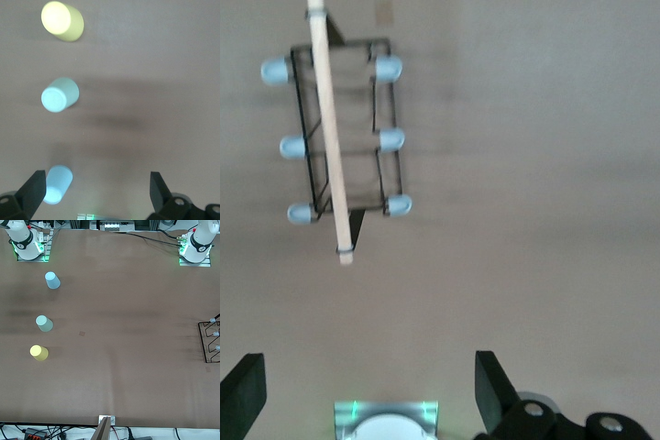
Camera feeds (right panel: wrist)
> How much should the hand move in the plane perpendicular to the gripper's axis to point right at the prongs at (388,68)?
Right: 5 mm and up: 196 mm.
> Teleop check — nudging the hand 410 mm forward, would it still be short of the prongs at (388,68)? Write 1 for yes and 0 for no.
0
